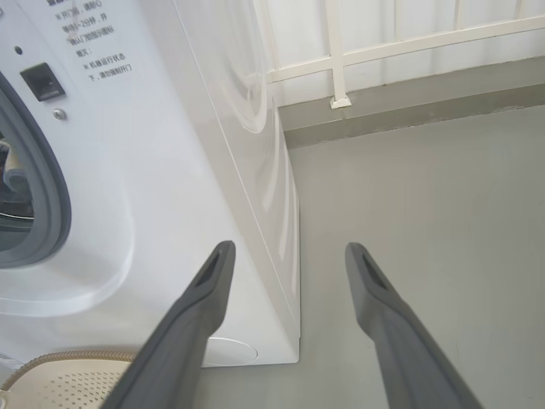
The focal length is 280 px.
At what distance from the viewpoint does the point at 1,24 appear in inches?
6.38

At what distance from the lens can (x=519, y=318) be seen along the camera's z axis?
39.8 centimetres

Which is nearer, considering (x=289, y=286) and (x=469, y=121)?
(x=289, y=286)

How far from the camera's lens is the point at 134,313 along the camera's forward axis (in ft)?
1.13

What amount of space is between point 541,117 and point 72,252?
1189 millimetres

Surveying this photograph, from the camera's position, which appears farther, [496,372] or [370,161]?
[370,161]

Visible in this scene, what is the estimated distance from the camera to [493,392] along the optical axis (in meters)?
0.34

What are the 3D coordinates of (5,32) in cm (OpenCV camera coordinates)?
(-16.4, -10.6, 16.5)

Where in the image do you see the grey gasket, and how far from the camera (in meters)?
(53, 187), 0.244 meters

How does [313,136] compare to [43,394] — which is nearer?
[43,394]

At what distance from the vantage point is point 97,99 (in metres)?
0.17

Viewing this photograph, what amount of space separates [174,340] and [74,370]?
1.658 ft

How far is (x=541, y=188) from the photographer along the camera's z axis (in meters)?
0.58

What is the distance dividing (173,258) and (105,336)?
22.8cm

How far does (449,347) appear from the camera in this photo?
1.299 feet

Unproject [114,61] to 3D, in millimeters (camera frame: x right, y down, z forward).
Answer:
(-89, -81, 157)

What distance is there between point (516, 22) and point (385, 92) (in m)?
0.41

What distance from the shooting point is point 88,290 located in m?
0.34
